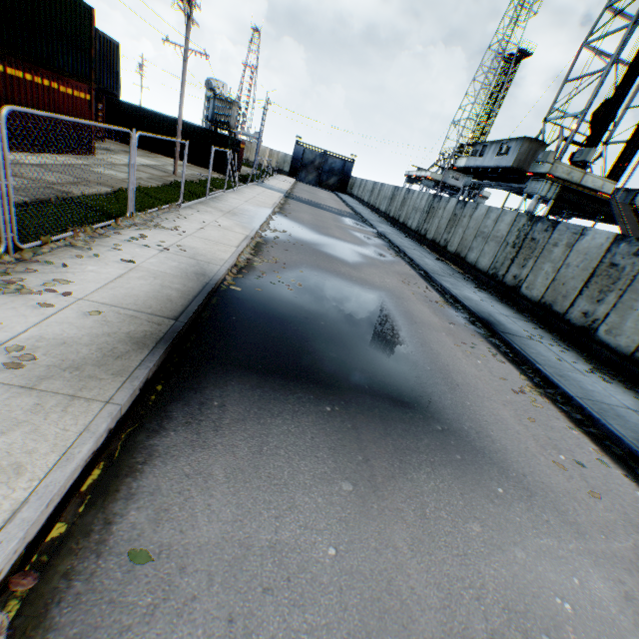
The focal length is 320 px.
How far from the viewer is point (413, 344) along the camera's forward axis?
23.3 feet

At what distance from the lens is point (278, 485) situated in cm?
311

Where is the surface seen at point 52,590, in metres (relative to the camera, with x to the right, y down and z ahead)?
(-1.69, 1.72, 2.02)

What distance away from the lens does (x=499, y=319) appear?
34.0 ft

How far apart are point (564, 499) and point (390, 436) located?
2323 mm

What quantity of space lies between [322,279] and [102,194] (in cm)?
802

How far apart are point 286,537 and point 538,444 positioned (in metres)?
4.38

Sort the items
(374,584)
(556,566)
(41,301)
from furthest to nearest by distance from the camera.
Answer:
1. (41,301)
2. (556,566)
3. (374,584)

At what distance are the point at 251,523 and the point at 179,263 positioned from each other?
5.68 meters

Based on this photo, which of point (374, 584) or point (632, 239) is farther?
point (632, 239)

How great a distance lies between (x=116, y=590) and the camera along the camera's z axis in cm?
211

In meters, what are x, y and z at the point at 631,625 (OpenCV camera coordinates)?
(2.81, 2.76, 2.88)

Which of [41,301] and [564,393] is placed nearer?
[41,301]

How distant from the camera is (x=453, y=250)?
60.6 ft

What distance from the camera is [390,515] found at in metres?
3.17

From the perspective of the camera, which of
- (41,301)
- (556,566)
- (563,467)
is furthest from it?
(563,467)

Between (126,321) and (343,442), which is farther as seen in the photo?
(126,321)

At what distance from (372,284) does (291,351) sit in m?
5.96

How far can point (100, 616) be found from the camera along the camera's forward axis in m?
1.98

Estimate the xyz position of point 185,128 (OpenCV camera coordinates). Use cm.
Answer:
(-1094, -1558, 2603)

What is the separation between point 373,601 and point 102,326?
4249 mm

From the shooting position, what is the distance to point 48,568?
2.11 m

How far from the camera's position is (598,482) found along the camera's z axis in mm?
4590
